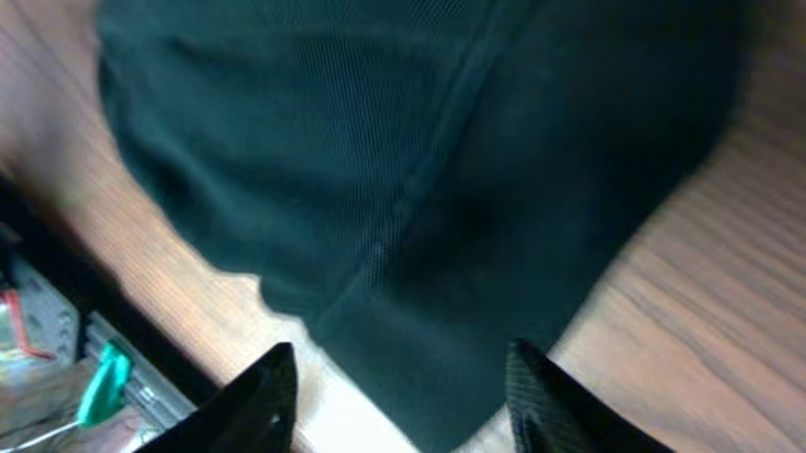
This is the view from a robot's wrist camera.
how far is the green-clipped rail near column 106, row 385 in front of gripper along the direction its pointing
(in millimetres) Roughly is fine. Tell me briefly.

138mm.

What tool-frame translation puts the tip on the garment near column 416, row 151? (in millimetres) Roughly is fine. Tell me briefly.

6mm to the right, 30mm up and 87mm forward, gripper frame.

What's the lateral misalignment of the green-clipped rail near column 106, row 385 relative to the jaws? (in millimetres) Roughly is fine. Tell me briefly.

Something like 206mm to the left.

